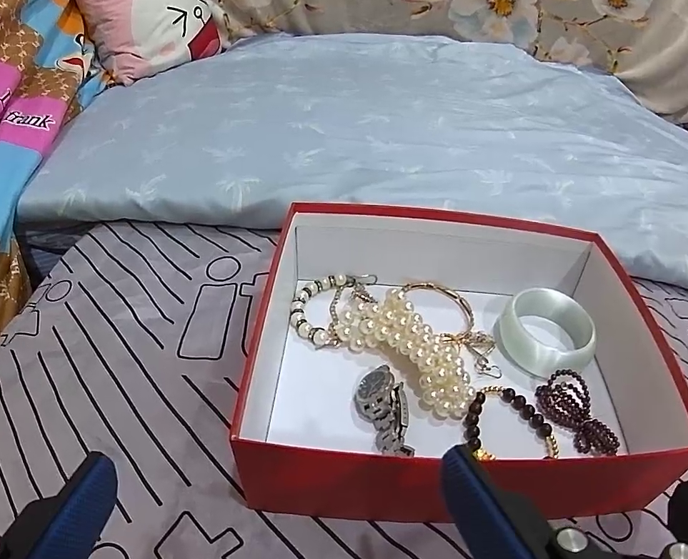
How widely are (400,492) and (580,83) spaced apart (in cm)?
102.2

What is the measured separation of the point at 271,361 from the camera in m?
0.230

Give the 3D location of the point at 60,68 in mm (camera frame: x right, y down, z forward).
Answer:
(-444, -368, 554)

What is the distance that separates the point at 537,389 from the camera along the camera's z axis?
0.253 metres

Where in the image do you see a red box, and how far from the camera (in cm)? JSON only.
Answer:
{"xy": [389, 490], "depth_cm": 16.3}

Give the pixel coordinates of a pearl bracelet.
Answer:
(411, 349)

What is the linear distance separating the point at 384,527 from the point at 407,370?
96 mm

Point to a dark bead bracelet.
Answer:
[508,417]

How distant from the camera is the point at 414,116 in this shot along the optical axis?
0.548 meters

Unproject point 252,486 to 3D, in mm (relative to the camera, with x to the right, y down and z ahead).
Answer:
(-37, 88, 170)

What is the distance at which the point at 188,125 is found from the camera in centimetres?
50.3

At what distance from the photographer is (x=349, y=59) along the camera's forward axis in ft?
2.709

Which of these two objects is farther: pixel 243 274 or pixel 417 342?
pixel 243 274

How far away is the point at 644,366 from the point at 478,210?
189mm

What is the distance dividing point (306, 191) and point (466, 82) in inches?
22.01

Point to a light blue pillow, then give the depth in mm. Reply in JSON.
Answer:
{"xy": [383, 135], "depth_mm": 483}

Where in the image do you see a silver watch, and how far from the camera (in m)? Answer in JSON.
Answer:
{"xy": [383, 410], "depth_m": 0.229}

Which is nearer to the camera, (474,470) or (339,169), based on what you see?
(474,470)

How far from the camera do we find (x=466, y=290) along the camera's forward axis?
32.5 cm

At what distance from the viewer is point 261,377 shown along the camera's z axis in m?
0.204

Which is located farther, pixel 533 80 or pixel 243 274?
pixel 533 80

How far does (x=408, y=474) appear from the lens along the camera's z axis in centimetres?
15.2

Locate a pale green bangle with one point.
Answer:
(547, 339)
